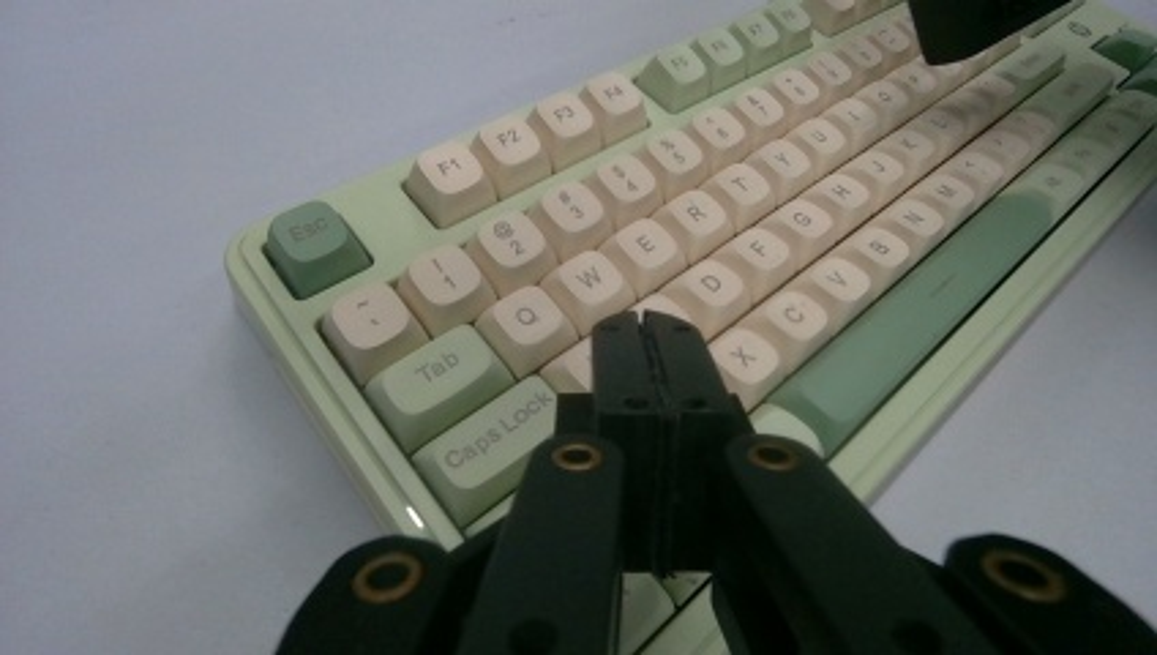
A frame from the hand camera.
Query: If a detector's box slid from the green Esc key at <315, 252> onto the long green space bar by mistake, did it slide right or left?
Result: Right.
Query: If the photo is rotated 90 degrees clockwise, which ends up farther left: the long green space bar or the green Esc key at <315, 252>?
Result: The long green space bar.
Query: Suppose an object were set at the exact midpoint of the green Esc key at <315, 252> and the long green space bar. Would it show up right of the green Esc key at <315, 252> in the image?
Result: Yes.
